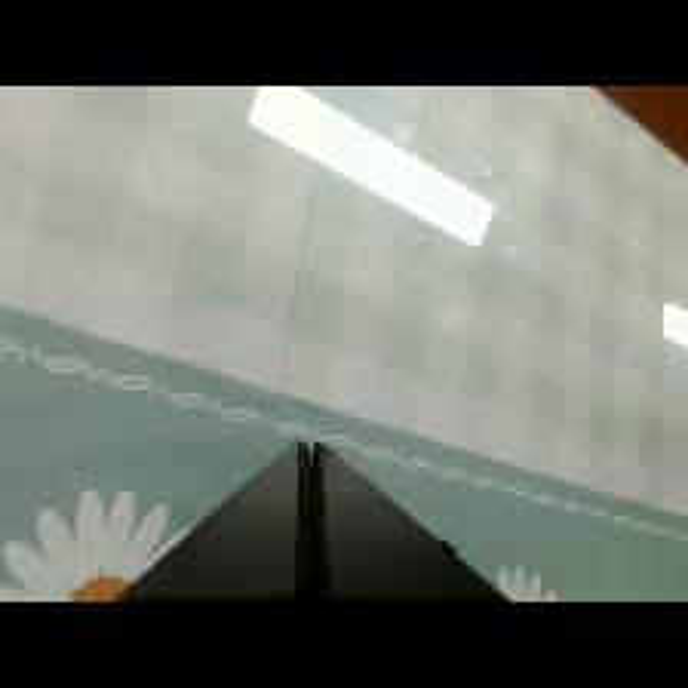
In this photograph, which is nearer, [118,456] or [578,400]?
[118,456]

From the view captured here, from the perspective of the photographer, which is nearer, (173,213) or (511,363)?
(173,213)

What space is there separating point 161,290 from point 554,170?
0.400 m

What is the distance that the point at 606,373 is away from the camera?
0.648 metres

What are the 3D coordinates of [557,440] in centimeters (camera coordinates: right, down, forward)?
(19.1, 6.8, 59.5)

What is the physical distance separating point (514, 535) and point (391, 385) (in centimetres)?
15.8

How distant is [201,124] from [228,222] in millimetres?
60

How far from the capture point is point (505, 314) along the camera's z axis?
22.69 inches

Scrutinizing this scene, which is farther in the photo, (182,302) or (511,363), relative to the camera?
(511,363)

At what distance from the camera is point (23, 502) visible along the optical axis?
34.0 centimetres

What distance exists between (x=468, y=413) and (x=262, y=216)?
209 mm

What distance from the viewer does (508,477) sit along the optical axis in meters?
0.552

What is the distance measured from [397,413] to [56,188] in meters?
0.253

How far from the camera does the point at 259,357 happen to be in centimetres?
43.4

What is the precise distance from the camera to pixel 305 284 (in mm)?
462

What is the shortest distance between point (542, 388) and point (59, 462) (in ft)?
1.265

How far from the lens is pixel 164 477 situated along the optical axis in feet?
1.262

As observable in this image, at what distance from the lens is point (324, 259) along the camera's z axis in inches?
18.65

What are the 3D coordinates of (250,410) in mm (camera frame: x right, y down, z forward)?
(-40, 31, 425)

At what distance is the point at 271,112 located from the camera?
466mm

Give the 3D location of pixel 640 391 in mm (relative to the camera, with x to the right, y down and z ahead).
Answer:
(293, 33, 677)
